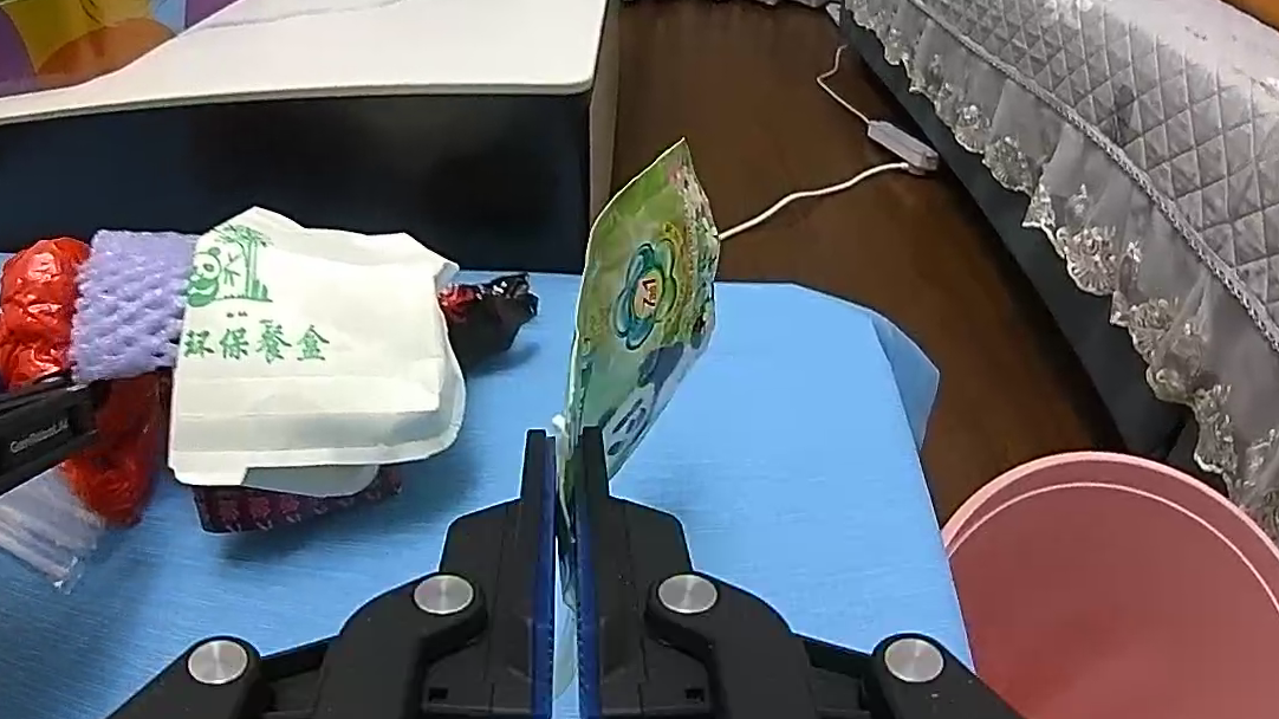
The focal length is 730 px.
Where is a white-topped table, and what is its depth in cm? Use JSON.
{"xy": [385, 23], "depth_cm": 40.9}
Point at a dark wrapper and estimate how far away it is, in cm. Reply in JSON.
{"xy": [491, 311], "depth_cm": 30.2}
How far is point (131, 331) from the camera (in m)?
0.22
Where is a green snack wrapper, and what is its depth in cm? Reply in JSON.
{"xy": [644, 319], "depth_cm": 13.5}
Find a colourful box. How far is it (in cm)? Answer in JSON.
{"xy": [90, 23], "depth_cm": 35.2}
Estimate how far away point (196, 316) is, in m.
0.22
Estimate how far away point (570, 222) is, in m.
0.35
